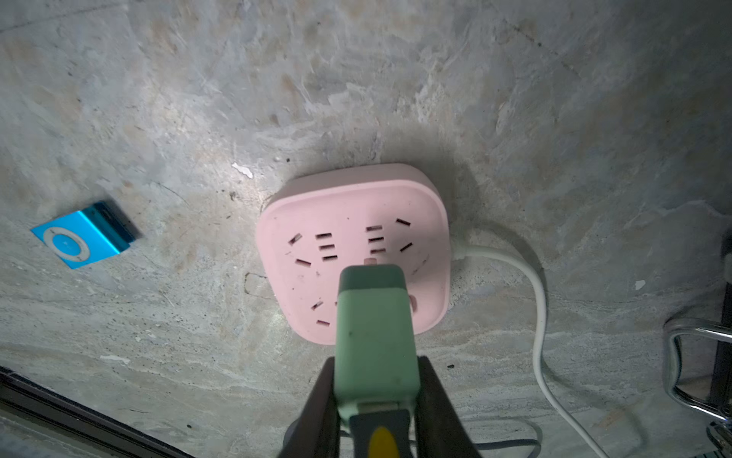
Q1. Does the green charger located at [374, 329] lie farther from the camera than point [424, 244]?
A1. No.

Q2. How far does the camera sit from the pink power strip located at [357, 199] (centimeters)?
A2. 11.8 centimeters.

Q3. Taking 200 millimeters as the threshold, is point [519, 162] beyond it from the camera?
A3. No.

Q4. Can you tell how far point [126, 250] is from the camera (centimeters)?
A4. 16.5 centimeters.

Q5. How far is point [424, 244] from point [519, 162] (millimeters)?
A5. 70 millimeters.

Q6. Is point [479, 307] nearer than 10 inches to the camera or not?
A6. Yes.

